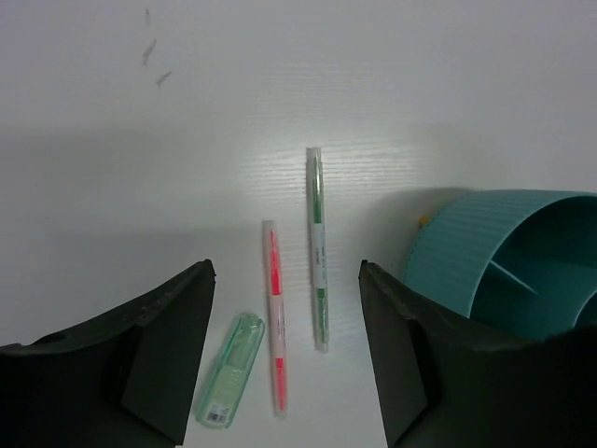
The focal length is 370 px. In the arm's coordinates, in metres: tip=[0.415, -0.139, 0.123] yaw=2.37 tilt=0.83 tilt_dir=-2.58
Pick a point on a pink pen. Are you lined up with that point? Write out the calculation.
Pink pen: pixel (272, 251)
Spot straight below the gripper: (251, 239)
Error right in the image ~ 0.015 m
Error up in the image ~ -0.009 m
Image right, in the arm's axes = (cos(yaw), sin(yaw)) = (cos(2.37), sin(2.37)) = (-0.717, 0.697)
Image up, in the arm's axes = (-sin(yaw), cos(yaw)) = (-0.697, -0.717)
Move = error right * image right + error up * image up = 0.015 * (-0.717, 0.697) + (-0.009) * (-0.697, -0.717) = (-0.004, 0.017) m
New position = tip + move = (0.415, -0.139) + (-0.004, 0.017) = (0.411, -0.122) m
Length of the move = sqrt((-0.004)**2 + 0.017**2) = 0.017 m
Lined up (within 0.02 m)? 0.017 < 0.02, so yes
